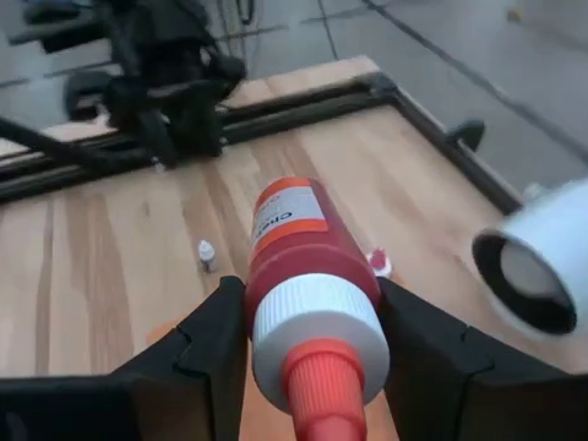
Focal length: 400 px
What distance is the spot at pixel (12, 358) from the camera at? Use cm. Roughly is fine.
roughly 41 centimeters
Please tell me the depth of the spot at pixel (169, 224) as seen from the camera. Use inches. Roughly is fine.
roughly 21 inches
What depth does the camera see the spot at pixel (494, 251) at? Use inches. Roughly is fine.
roughly 15 inches
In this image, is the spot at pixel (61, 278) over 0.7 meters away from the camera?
no
